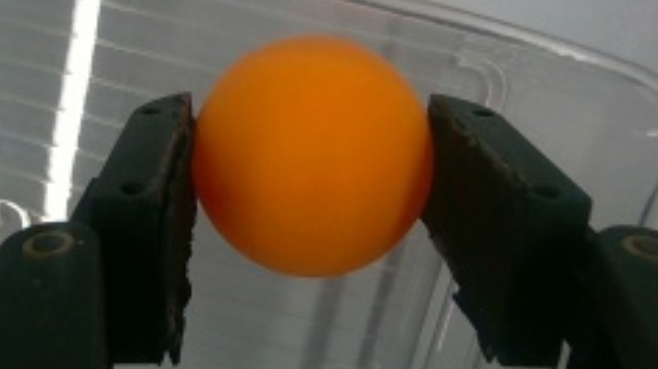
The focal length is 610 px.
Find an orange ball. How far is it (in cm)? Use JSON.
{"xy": [312, 153], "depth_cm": 7.8}
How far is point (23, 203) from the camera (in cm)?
17.6
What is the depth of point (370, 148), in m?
0.080
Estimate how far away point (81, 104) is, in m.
0.170
